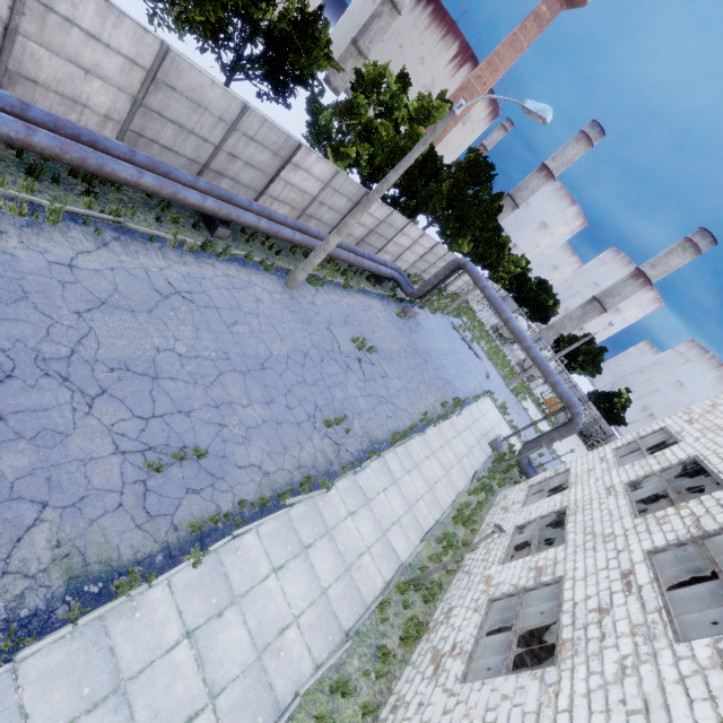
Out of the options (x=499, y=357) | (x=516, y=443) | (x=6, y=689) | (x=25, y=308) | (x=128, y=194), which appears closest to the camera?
(x=6, y=689)

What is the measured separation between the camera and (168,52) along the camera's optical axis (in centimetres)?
1038

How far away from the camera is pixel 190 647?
5.95 meters

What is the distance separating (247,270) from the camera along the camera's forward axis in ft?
45.0

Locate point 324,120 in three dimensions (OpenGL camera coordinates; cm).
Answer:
(-196, 1287, -1930)

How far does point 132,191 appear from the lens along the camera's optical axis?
1148cm

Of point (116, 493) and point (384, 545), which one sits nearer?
point (116, 493)

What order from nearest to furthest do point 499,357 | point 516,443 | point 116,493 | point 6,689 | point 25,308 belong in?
point 6,689
point 116,493
point 25,308
point 516,443
point 499,357

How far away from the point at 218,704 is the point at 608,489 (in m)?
12.1

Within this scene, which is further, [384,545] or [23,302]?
[384,545]

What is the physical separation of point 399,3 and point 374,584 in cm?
9713

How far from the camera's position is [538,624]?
13547 mm

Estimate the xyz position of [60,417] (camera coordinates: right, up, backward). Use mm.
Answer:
(-5400, -1003, -6484)

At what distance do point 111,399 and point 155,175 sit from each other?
23.2ft

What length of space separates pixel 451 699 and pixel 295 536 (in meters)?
4.36

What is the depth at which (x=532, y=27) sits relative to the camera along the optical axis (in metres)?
58.2

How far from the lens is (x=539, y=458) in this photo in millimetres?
29078

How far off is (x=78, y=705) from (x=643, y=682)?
25.4 ft

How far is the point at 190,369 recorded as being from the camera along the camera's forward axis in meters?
9.14

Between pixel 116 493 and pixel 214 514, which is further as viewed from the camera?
pixel 214 514

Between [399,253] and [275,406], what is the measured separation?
21145mm

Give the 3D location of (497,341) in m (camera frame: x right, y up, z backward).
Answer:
(17.90, 2.60, -47.53)

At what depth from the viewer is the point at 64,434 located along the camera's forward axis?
6.39 m
